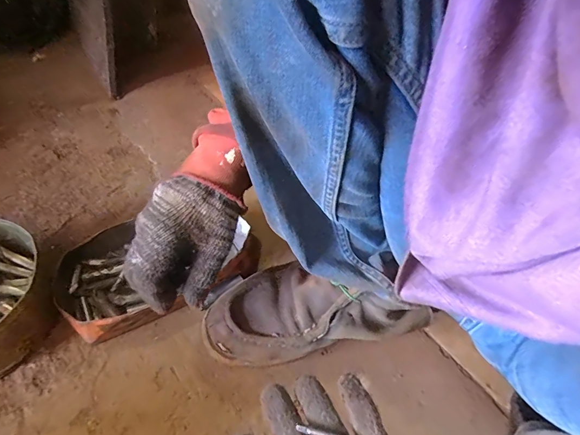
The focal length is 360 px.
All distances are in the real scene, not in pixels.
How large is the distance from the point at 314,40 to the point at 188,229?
208 millimetres

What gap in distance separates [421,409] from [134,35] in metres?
0.919

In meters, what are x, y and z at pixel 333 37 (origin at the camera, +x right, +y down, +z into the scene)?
(0.019, -0.084, 0.169)

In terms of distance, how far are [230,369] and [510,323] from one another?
12.05 inches

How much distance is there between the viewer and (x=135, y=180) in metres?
0.619

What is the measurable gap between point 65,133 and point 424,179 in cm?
73.0

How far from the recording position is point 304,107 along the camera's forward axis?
21.2cm

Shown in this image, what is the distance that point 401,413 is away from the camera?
0.418 meters

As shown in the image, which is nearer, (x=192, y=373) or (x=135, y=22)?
(x=192, y=373)

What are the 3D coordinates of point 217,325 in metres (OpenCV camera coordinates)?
(-0.085, 0.123, 0.405)

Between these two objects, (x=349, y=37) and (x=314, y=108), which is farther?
(x=314, y=108)

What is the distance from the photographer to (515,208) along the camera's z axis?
0.550 feet

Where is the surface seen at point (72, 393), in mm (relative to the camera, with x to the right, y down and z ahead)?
(-239, 194, 367)

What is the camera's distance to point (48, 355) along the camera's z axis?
38.8 centimetres

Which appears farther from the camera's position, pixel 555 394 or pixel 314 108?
pixel 555 394

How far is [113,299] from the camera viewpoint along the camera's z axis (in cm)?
43.5

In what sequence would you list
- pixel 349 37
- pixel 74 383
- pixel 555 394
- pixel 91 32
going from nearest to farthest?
pixel 349 37, pixel 555 394, pixel 74 383, pixel 91 32

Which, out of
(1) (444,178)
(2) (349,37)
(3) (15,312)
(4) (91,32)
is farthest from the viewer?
(4) (91,32)

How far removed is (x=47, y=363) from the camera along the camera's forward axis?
382 mm

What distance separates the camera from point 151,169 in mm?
641

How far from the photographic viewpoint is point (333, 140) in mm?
227

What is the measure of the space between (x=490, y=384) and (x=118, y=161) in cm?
65.8

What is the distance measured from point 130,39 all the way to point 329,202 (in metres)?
0.781
